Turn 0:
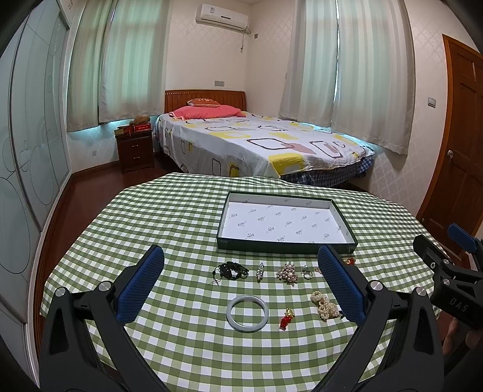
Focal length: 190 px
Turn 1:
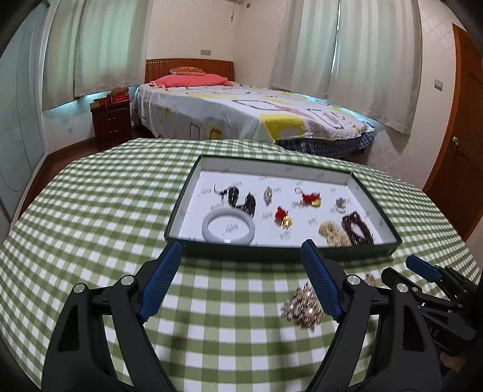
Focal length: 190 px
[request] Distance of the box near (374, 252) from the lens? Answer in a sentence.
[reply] Along the camera's viewing axis, the box near (374, 252) is 7.9 inches out.
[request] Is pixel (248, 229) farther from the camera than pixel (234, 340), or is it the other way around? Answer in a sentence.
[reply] Looking at pixel (248, 229) and pixel (234, 340), the one further back is pixel (248, 229).
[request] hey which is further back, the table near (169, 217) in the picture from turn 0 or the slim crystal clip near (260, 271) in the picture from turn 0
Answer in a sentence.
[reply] Between the table near (169, 217) in the picture from turn 0 and the slim crystal clip near (260, 271) in the picture from turn 0, the greater distance from the camera belongs to the table.
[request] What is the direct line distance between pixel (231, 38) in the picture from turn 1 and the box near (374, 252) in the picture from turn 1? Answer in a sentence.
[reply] The distance separating pixel (231, 38) in the picture from turn 1 and the box near (374, 252) in the picture from turn 1 is roughly 124.9 inches.
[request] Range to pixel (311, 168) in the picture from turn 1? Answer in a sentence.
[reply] The depth at pixel (311, 168) in the picture from turn 1 is 14.1 inches.
